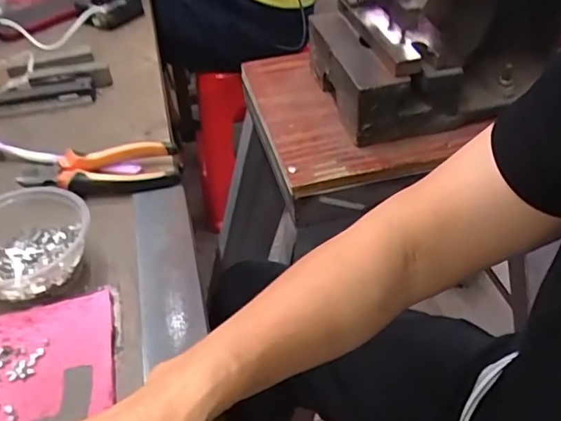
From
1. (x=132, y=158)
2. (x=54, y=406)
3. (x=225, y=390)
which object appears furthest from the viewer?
(x=132, y=158)

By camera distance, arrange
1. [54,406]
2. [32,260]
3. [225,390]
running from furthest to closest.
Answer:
[32,260], [54,406], [225,390]

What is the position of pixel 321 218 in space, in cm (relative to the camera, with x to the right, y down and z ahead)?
(4.9, 1.0, 63.9)

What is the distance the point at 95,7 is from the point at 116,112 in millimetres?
260

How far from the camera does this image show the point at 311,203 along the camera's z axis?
61.9cm

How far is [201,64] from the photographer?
4.068 ft

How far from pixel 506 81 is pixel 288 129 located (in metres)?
0.278

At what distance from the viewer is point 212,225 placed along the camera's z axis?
1.505 meters

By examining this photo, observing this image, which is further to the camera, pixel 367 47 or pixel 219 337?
pixel 367 47

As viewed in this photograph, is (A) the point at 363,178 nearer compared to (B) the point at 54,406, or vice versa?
(B) the point at 54,406

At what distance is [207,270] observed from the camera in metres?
1.402

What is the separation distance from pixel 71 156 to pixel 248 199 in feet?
1.389

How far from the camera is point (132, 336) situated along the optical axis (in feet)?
1.371

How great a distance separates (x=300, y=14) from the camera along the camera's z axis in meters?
1.224

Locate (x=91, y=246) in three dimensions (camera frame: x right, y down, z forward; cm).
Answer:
(-16.8, 3.2, 49.1)

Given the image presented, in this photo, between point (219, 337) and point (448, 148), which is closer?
point (219, 337)

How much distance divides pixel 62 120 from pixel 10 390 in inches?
13.95

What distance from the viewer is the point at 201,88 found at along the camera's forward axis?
1317mm

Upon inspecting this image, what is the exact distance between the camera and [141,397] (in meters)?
0.304

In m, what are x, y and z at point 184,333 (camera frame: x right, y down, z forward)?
(-0.073, 0.093, 0.414)

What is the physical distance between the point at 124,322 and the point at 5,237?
139mm

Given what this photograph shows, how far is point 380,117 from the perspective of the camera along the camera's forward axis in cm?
62.2

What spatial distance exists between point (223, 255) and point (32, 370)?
627mm
